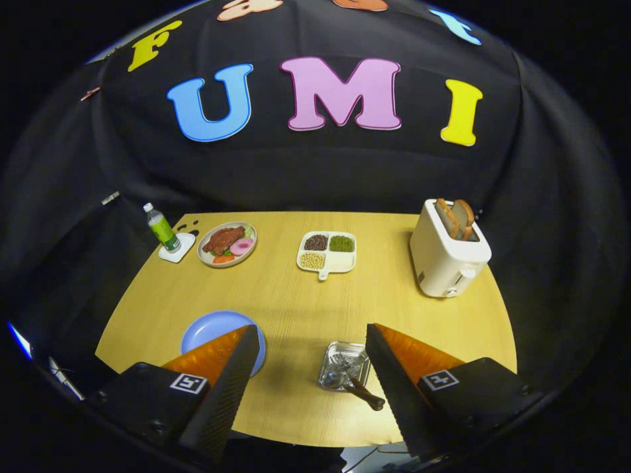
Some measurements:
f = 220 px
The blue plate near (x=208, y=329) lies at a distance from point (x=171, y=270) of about 32 cm.
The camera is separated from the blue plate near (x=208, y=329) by 43 cm.
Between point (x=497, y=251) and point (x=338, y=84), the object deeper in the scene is point (x=497, y=251).
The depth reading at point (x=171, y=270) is 62 cm.
